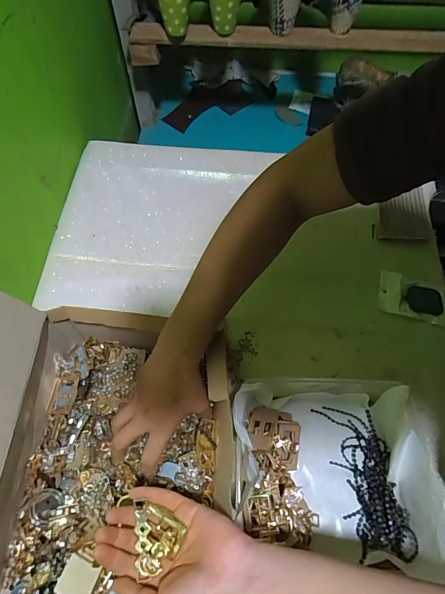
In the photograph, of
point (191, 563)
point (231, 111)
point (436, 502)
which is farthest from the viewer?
point (231, 111)

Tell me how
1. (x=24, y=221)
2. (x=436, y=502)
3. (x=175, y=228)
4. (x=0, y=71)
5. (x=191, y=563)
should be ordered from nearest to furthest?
(x=191, y=563), (x=436, y=502), (x=0, y=71), (x=24, y=221), (x=175, y=228)

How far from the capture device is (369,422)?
17.72 inches

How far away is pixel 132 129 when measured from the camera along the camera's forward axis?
910mm

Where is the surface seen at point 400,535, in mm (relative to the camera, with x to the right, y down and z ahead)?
(187, 250, 388)

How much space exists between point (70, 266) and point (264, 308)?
0.294 meters

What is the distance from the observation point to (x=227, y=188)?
1.959ft

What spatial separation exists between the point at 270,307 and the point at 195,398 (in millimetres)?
203

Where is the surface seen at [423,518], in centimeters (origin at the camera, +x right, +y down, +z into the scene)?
(20.3, 22.4, 37.4)

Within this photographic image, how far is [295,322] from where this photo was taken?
0.516m

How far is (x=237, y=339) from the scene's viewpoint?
0.498 m

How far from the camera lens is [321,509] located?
0.415 meters

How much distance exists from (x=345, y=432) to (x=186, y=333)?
0.251 metres

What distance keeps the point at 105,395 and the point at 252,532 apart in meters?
0.225

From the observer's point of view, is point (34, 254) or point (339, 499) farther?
point (34, 254)

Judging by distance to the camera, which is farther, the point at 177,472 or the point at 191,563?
the point at 177,472

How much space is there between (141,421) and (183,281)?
22.3cm

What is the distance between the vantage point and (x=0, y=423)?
33.2cm

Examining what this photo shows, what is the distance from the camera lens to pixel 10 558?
14.89 inches

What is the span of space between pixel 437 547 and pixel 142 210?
1.821 ft

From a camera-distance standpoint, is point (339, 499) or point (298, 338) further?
point (298, 338)

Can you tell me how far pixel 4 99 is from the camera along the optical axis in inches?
17.64

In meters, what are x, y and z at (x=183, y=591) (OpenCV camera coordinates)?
(-0.029, 0.219, 0.271)
